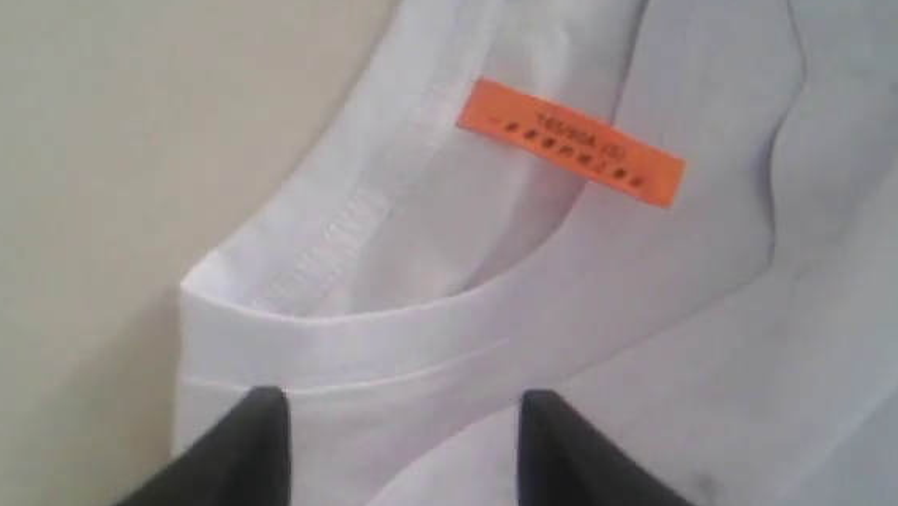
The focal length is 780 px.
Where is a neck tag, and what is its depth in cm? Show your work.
Pixel: (571, 143)
Edge pixels: (467, 98), (678, 184)
Size in the image = √((678 - 467)² + (184 - 98)²) = 228 px
Physical size ≈ 5.7 cm
Distance = focal length × physical size / size in the image = 780 × 5.7 / 228 = 19.5 cm
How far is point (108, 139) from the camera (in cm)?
17.3
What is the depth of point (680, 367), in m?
0.220
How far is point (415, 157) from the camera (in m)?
0.194
